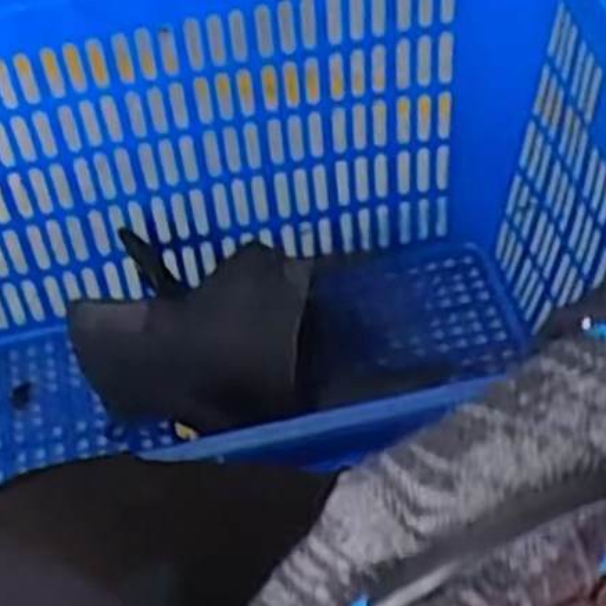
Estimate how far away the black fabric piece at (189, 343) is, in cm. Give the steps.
Edges: (67, 329), (303, 329)
True span ≈ 20.9 cm
Span in pixels = 303 - 67 = 236 px
Focal length ≈ 1060 px
Depth = focal length · true span / span in pixels = 1060 · 20.9 / 236 = 93.9 cm
